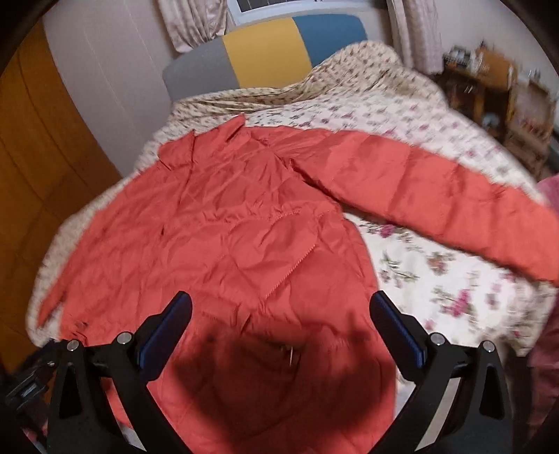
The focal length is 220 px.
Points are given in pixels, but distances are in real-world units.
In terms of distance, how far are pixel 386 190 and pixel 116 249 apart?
1.421ft

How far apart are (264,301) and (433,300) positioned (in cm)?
15.6

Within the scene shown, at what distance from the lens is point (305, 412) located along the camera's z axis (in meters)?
0.113

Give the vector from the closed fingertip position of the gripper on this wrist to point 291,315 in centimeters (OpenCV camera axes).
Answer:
(0.9, 3.0, 3.7)

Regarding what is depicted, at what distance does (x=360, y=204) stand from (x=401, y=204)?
1.88 inches

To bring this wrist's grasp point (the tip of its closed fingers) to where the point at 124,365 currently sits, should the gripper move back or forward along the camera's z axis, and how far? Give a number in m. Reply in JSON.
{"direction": "back", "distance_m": 0.082}

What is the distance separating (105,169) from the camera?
1.279 meters

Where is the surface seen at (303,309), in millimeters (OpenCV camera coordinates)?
(19, 61, 166)

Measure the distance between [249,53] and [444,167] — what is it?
109.8 cm

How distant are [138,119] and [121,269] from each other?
1.614 m

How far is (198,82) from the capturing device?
0.895m

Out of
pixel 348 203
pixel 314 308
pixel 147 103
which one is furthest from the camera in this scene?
pixel 147 103

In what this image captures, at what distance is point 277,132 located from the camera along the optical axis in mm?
377

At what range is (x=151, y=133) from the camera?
136.5 cm

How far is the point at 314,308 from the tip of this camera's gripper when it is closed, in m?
0.049

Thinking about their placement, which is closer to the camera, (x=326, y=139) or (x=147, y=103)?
(x=326, y=139)

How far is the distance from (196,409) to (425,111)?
693mm

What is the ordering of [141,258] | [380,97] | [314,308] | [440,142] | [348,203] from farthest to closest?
1. [380,97]
2. [440,142]
3. [141,258]
4. [348,203]
5. [314,308]

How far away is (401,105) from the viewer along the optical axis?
1.398 ft

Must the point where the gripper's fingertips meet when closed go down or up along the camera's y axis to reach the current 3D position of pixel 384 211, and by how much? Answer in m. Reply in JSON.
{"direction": "up", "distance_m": 0.061}

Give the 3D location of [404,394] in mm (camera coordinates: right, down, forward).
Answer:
(95, 122, 108)

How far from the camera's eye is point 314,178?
0.880 feet

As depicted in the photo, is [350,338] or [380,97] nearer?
[350,338]

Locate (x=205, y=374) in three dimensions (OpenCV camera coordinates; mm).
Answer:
(-61, 117, 143)

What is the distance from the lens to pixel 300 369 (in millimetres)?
137

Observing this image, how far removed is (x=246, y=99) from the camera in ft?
3.071

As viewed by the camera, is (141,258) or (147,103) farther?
(147,103)
